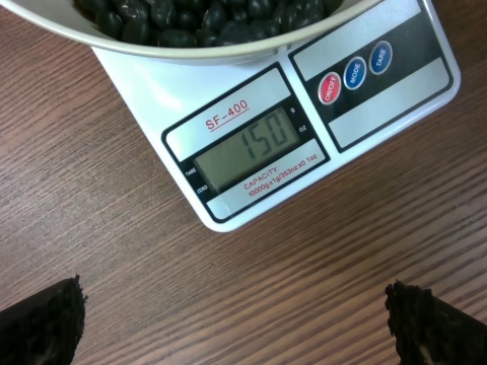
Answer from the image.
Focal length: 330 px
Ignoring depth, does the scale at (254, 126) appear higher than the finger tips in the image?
Yes
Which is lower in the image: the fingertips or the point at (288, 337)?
The point at (288, 337)
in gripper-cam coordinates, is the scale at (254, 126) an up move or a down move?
Up
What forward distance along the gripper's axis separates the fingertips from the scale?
Approximately 0.088 metres
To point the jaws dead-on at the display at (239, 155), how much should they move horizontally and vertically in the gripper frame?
0.002 metres to the left, then 0.012 metres up
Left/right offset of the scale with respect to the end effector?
0.005 metres to the right
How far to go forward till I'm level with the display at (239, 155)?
Approximately 0.084 metres
